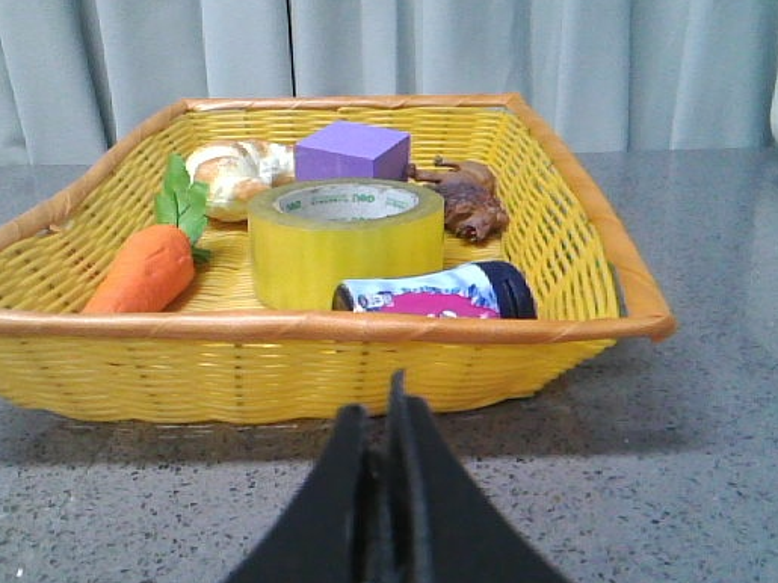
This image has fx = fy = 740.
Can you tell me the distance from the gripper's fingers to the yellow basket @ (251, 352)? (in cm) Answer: 15.5 centimeters.
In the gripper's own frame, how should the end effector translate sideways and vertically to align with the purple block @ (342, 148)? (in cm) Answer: 2.4 centimeters to the left, 3.4 centimeters down.
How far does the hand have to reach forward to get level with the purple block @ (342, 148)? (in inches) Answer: 15.1 inches.
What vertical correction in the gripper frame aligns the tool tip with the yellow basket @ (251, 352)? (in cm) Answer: 5.4 centimeters down.
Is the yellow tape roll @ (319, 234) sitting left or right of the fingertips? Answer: Left.
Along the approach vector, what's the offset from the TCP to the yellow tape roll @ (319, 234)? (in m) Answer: 0.253 meters.
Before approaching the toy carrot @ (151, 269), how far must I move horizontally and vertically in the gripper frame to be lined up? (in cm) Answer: 11.9 centimeters to the left, 7.2 centimeters down.
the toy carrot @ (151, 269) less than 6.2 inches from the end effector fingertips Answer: No.
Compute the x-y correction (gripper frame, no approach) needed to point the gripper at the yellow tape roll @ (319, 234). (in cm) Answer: 3.0 centimeters to the left, 4.9 centimeters down.
